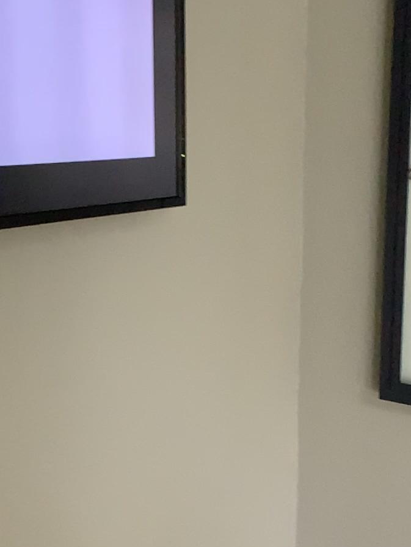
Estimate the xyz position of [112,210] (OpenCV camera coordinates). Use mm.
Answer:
(-175, -119, 1867)

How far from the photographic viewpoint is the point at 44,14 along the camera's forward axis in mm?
1637

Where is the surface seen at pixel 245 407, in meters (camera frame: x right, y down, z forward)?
(0.10, 0.33, 2.42)

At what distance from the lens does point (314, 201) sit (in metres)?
2.43

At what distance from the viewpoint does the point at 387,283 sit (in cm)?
238

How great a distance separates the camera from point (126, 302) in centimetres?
201

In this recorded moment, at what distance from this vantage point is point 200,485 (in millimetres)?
2290

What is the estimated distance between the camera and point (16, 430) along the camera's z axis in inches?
71.1

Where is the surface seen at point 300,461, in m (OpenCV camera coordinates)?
(0.25, 0.50, 2.58)

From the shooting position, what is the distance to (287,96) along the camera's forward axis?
7.84 feet

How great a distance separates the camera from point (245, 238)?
7.66 feet

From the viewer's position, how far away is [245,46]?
2241mm
